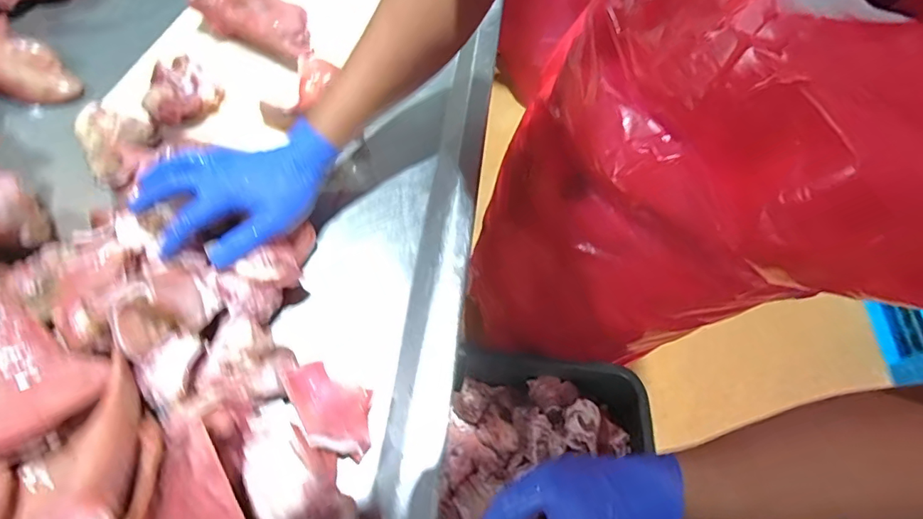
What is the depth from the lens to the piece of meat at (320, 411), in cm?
36.4
